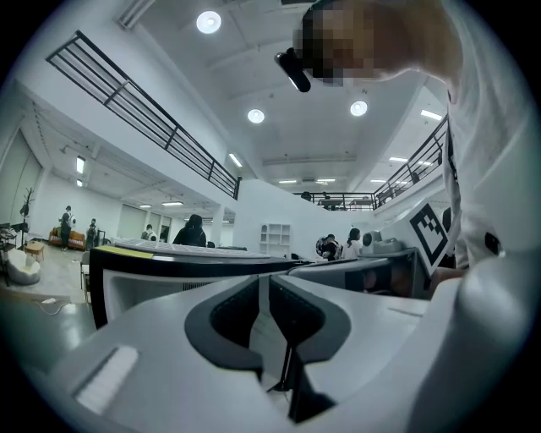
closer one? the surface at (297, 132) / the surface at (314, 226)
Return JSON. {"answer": "surface at (314, 226)"}
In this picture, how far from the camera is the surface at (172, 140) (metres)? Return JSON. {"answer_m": 2.31}
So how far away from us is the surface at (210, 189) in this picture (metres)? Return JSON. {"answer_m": 3.54}
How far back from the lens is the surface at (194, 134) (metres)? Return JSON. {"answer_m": 2.93}
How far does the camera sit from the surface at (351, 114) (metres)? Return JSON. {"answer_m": 3.44}
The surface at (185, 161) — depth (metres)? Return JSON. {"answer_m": 2.77}
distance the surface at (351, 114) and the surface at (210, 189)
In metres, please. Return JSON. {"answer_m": 5.54}
